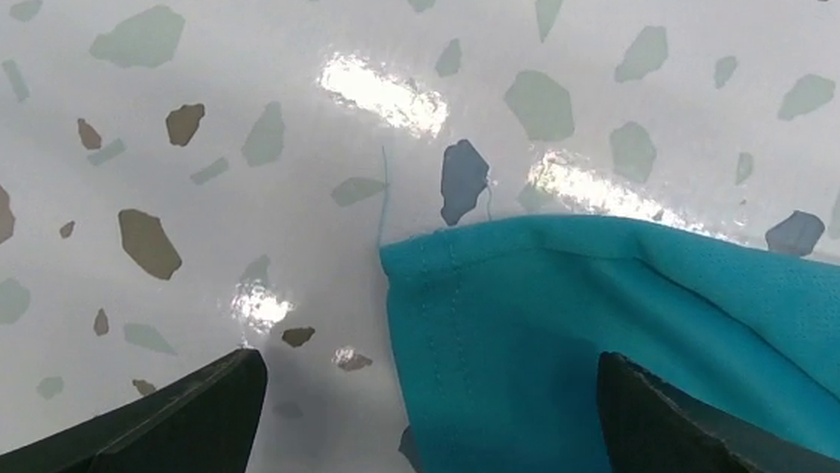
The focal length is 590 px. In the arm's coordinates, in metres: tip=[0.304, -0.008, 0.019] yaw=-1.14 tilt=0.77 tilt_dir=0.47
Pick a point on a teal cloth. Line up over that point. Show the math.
Teal cloth: at (506, 310)
Where the gripper would land: (430, 361)
Error right in the image ≈ 0.020 m
Error up in the image ≈ 0.014 m
Image right, in the arm's axes = (cos(yaw), sin(yaw)) = (cos(-1.14), sin(-1.14)) = (0.418, -0.909)
Image up, in the arm's axes = (-sin(yaw), cos(yaw)) = (0.909, 0.418)
Move = error right · image right + error up · image up = 0.020 · (0.418, -0.909) + 0.014 · (0.909, 0.418) = (0.021, -0.012) m
New position = tip + move = (0.304, -0.008) + (0.021, -0.012) = (0.325, -0.020) m
Distance to move = √(0.021² + (-0.012)²) = 0.024 m
Lined up already (within 0.02 m)? 0.024 ≥ 0.02, so no
